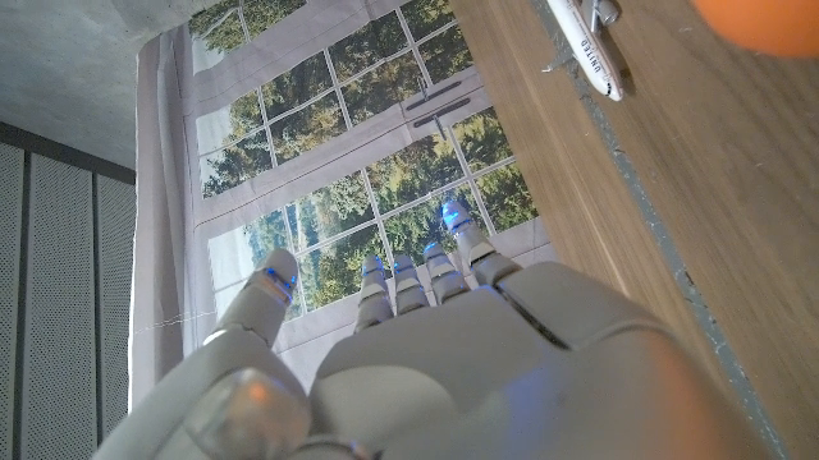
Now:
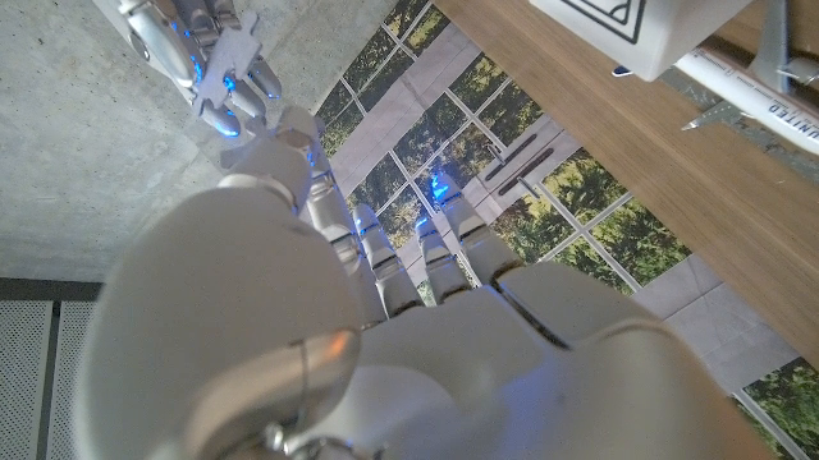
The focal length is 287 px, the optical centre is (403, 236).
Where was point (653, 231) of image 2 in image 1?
[519, 192]
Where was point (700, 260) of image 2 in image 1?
[541, 222]
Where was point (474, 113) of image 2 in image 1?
[415, 41]
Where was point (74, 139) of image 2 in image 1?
out of view
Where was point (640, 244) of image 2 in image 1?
[507, 200]
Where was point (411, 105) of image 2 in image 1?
[358, 10]
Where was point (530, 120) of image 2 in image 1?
[460, 67]
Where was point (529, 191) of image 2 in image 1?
[439, 130]
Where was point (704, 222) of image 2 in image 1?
[547, 182]
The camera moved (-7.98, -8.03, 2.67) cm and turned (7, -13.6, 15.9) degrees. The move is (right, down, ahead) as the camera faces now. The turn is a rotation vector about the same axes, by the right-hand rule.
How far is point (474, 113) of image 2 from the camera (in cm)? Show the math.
Same point in image 1: (415, 41)
Lens distortion: small, but non-square pixels can throw off triangulation
Estimated depth ≈ 66.1 cm
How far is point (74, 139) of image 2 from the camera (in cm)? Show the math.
Same point in image 1: out of view, so can't triangulate
Estimated depth ≈ 78.6 cm
